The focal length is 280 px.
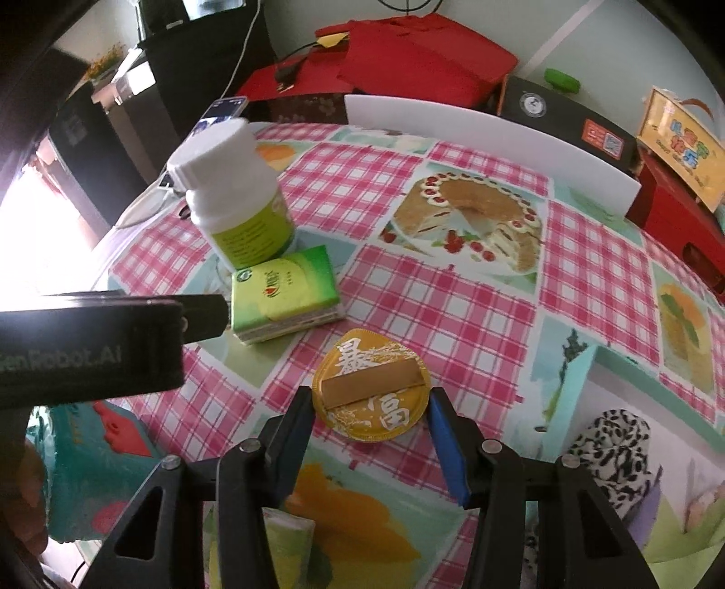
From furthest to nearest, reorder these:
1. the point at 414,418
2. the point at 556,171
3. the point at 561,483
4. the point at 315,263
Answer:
the point at 556,171 → the point at 315,263 → the point at 414,418 → the point at 561,483

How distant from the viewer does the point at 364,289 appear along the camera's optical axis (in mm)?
170

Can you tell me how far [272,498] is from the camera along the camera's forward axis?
61mm

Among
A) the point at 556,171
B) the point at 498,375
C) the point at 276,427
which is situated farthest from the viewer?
the point at 556,171

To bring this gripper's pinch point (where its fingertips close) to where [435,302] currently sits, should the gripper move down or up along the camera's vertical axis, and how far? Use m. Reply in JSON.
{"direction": "up", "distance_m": 0.046}

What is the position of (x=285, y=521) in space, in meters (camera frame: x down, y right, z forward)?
(0.086, -0.035, 0.092)

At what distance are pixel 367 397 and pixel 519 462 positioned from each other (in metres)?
0.065

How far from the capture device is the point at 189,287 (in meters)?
0.188

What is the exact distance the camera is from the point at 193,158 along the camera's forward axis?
0.097 meters

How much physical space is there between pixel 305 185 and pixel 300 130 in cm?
14.1

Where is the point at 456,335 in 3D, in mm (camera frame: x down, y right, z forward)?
(9, 49, 149)

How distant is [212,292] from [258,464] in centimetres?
15.6

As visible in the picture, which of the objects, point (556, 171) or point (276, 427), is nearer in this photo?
point (276, 427)

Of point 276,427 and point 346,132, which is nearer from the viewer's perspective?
point 276,427

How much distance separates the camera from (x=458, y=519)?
0.101m

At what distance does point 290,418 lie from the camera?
0.091m

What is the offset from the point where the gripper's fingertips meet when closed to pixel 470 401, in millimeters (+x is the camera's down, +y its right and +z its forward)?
(5, 51, 1)

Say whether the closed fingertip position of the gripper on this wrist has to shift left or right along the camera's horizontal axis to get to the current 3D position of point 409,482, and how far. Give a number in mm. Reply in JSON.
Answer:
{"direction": "right", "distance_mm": 19}

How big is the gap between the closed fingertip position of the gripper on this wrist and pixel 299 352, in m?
0.050

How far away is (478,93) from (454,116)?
4.5 cm

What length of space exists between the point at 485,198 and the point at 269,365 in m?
0.205

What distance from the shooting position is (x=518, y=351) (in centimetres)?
14.0

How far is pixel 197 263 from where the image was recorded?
0.653ft

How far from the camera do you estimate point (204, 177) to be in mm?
106

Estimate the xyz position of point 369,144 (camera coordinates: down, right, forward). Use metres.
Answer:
(-0.184, 0.002, 0.252)

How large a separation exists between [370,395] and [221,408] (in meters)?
0.092

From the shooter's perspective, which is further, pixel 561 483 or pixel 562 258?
pixel 562 258
